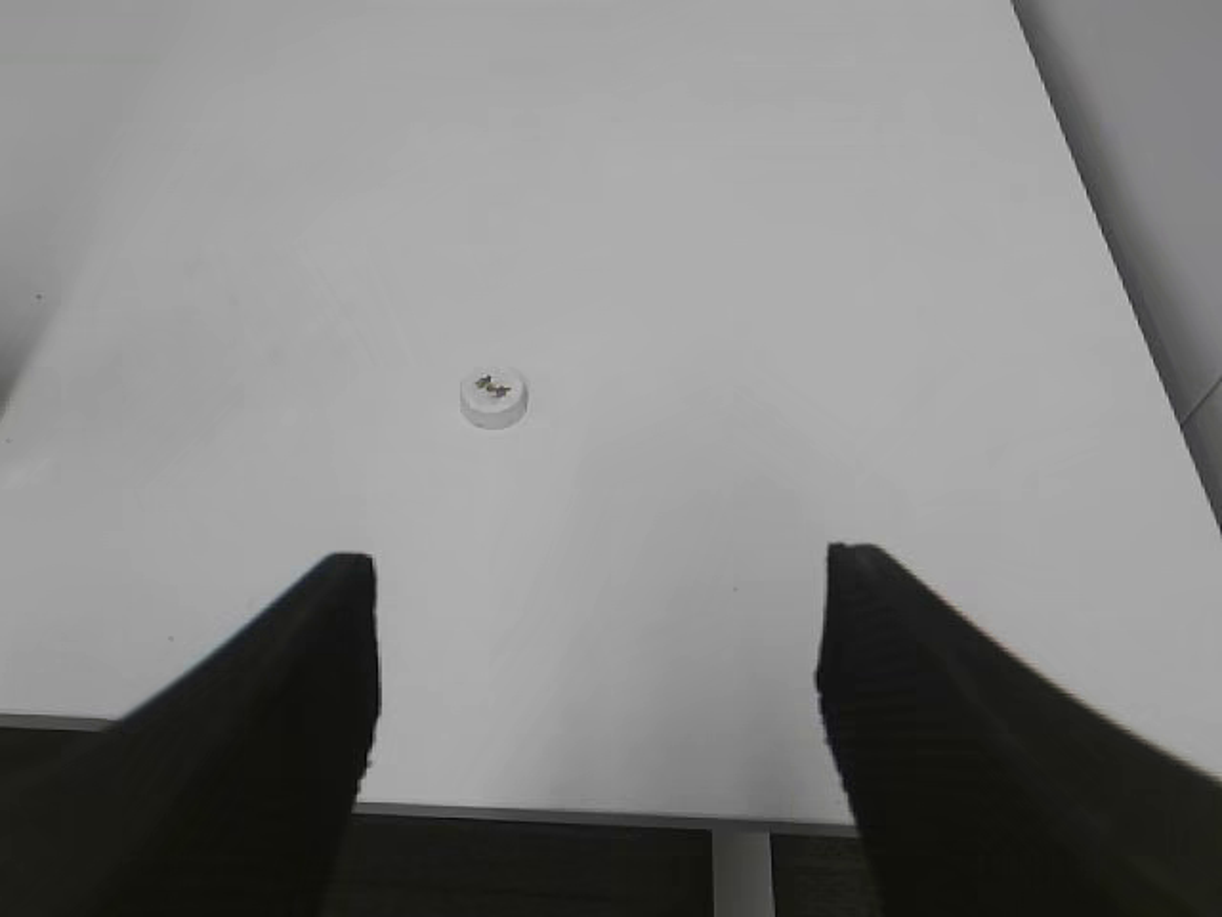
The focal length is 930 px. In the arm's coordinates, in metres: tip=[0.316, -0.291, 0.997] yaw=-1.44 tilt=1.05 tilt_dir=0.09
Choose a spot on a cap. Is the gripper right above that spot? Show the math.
Cap: pixel (493, 398)
Where the gripper would land: (548, 912)
Offset right in the picture ≈ -0.029 m
Offset up in the picture ≈ 0.212 m
Picture right, in the arm's axes = (cos(yaw), sin(yaw)) = (cos(-1.44), sin(-1.44)) = (0.130, -0.991)
Picture up, in the arm's axes = (-sin(yaw), cos(yaw)) = (0.991, 0.130)
Move = offset right * picture right + offset up * picture up = -0.029 * (0.130, -0.991) + 0.212 * (0.991, 0.130) = (0.206, 0.056) m
Target = tip + move = (0.316, -0.291) + (0.206, 0.056) = (0.522, -0.235) m
Length of the move = sqrt(0.206^2 + 0.056^2) = 0.213 m
Lined up (within 0.02 m)? 0.213 >= 0.02, so no
